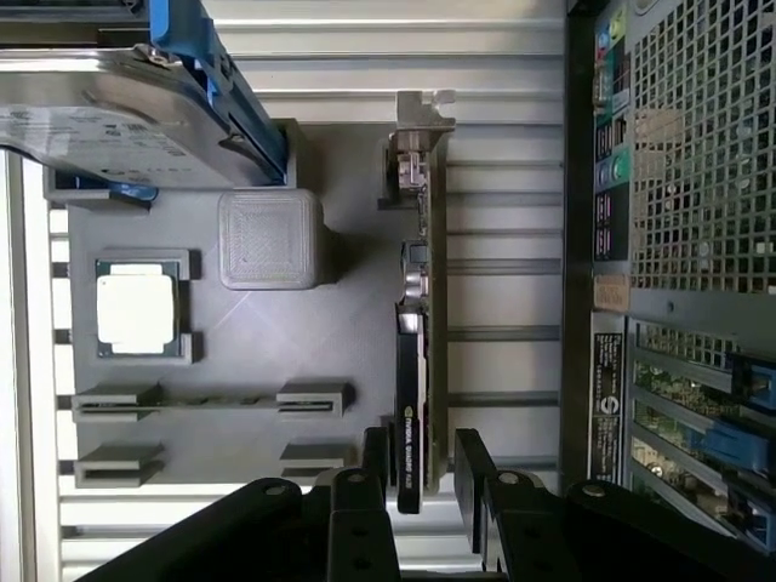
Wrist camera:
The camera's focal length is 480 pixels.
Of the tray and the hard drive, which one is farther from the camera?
tray
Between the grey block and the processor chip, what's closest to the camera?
grey block
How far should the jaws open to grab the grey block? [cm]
2.9
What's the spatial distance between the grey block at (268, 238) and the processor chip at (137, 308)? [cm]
16.3
